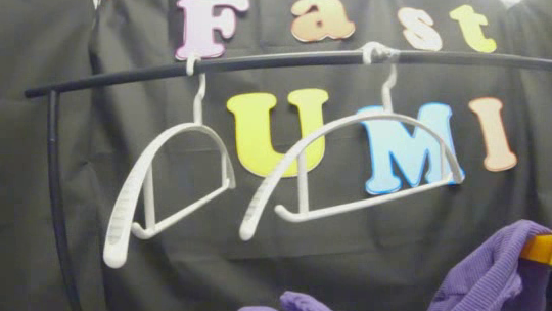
| distance from camera to point (30, 39) | 76.8 centimeters |
| the black rail @ (288, 61) depth | 37.2 centimeters |
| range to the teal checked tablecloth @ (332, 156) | not in the image |
| depth reading for point (296, 235) | 87.3 centimeters |
